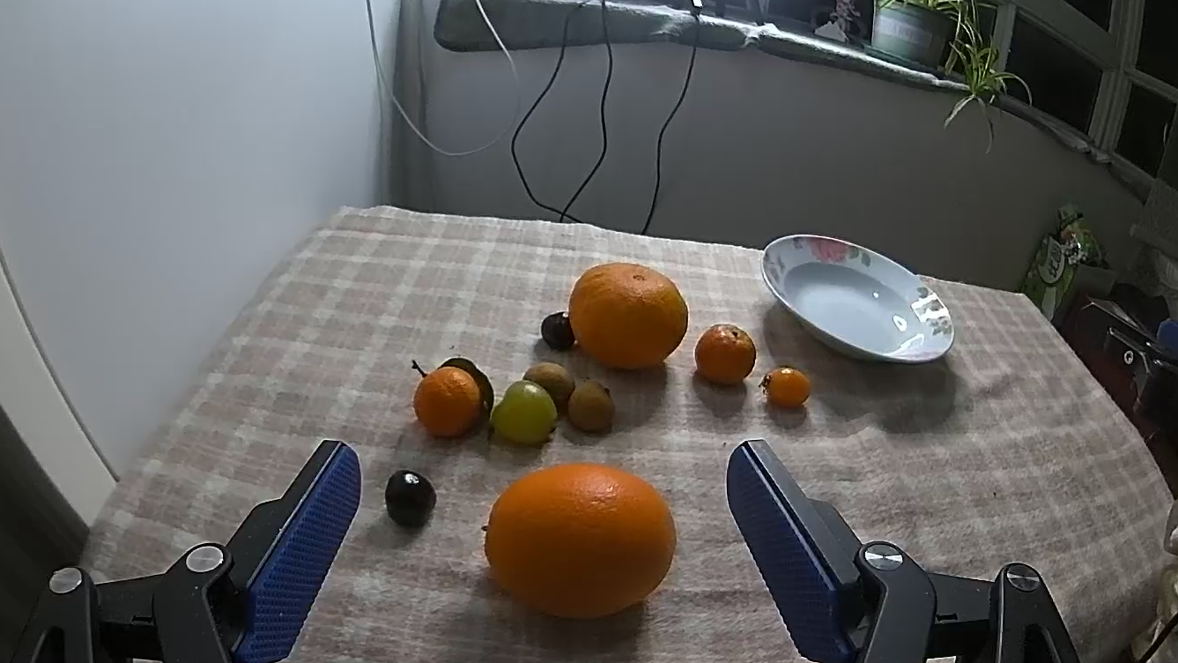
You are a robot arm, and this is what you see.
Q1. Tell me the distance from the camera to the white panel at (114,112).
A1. About 21.6 cm.

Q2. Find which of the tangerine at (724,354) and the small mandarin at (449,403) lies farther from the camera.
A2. The tangerine.

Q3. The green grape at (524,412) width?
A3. About 3.3 cm.

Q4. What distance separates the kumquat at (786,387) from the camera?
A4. About 31.3 cm.

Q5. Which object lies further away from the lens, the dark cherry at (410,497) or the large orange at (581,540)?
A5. The dark cherry.

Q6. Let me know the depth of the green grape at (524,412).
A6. About 27.9 cm.

